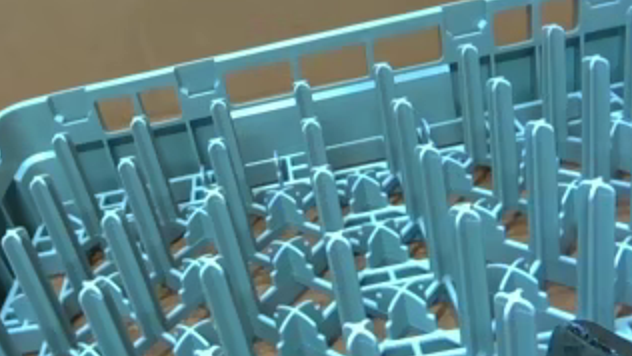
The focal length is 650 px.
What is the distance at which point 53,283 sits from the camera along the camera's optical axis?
43.2cm

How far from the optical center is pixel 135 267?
13.72 inches

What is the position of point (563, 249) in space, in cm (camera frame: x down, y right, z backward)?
(3.7, 13.2, -37.5)

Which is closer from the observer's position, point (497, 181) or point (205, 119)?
point (497, 181)

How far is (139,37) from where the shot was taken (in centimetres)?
58.6

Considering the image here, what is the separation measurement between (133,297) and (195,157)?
13.7cm

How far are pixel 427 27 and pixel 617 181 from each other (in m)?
0.152

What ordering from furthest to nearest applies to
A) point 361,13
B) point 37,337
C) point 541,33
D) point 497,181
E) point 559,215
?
point 361,13
point 541,33
point 497,181
point 37,337
point 559,215

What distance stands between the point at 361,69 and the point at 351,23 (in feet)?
0.149

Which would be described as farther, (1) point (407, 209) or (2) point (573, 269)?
(1) point (407, 209)

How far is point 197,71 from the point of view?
17.25 inches

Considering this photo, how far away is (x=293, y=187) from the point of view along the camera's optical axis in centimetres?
45.4

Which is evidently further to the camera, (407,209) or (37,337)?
(407,209)

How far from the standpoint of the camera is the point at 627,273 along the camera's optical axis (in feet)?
1.110

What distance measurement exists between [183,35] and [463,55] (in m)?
0.267

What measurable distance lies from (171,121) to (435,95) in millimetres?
187

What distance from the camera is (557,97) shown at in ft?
1.468

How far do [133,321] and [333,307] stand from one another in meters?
0.123

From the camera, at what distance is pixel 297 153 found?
47.1 centimetres

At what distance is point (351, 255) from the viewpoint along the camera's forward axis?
322mm

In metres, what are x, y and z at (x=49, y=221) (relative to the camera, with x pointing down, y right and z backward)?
(0.027, -0.166, -0.390)

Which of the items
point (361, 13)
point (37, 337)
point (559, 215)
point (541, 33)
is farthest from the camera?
point (361, 13)

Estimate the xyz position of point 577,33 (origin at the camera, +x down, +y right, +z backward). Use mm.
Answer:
(-99, 175, -454)
